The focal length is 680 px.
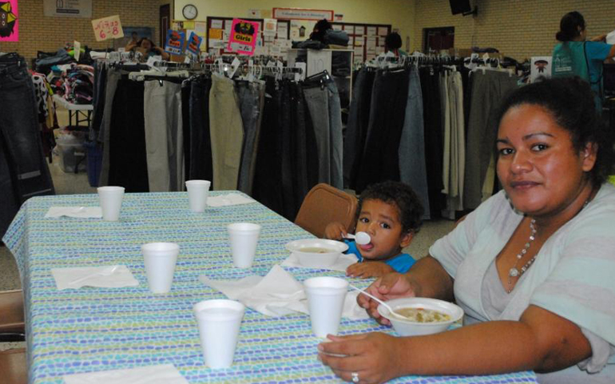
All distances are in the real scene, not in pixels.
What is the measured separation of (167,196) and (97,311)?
4.80ft

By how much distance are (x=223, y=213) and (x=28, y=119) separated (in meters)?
2.58

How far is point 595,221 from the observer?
1357mm

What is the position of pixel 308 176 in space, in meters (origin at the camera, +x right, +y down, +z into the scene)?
(0.01, -0.11, 4.80)

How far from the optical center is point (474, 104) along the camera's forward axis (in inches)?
220

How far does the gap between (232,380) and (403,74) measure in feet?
14.5

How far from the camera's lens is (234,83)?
4645mm

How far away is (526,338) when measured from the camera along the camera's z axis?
120 cm

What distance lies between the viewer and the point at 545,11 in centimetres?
1234

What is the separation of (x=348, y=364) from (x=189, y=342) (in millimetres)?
346

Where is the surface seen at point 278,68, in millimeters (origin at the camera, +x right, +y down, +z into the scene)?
(-210, -891, 4930)

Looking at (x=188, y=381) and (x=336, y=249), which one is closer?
(x=188, y=381)

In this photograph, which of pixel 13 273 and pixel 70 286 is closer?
pixel 70 286

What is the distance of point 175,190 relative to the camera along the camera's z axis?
4.84 meters

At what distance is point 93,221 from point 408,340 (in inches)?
60.0

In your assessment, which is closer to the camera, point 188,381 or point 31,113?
point 188,381

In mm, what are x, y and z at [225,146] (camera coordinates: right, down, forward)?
(-557, -313, 4648)

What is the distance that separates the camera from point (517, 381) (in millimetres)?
1213

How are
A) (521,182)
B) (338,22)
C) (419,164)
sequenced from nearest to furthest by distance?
(521,182) → (419,164) → (338,22)

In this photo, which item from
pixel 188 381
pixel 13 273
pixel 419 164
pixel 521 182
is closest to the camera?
pixel 188 381

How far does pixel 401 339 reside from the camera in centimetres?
118

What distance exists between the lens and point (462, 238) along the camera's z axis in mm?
1842

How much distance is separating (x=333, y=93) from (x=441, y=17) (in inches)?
446
